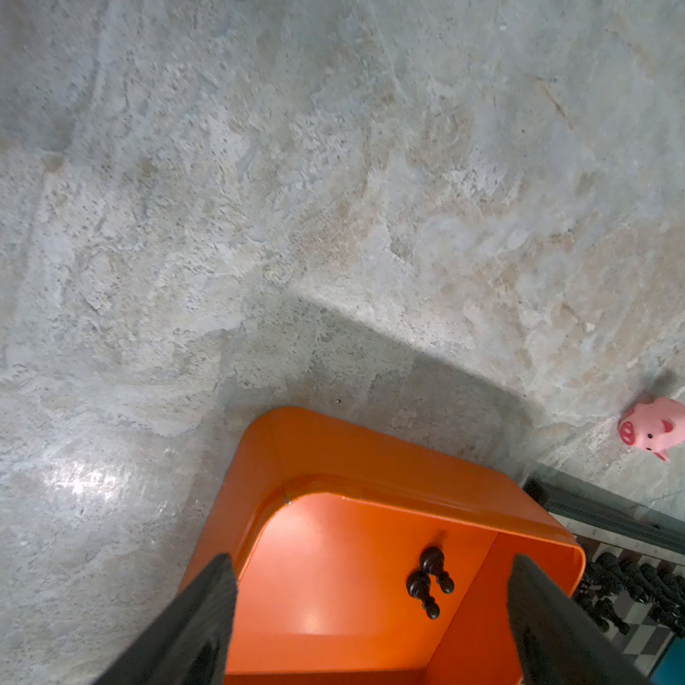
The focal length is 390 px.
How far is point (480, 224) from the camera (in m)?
0.19
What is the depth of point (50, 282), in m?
0.14
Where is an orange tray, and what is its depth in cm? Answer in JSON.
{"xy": [311, 538], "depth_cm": 20.5}
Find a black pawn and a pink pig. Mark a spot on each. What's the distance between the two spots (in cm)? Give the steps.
Black pawn: pixel (418, 583), depth ~ 23.6 cm
Pink pig: pixel (658, 424), depth ~ 25.9 cm
Gap across the image ~ 18.6 cm
Depth gap = 25.9 - 23.6 = 2.3 cm
Straight-line distance = sqrt(gap across the image**2 + depth gap**2) = sqrt(18.6**2 + 2.3**2) = 18.7 cm
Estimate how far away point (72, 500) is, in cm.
16.0
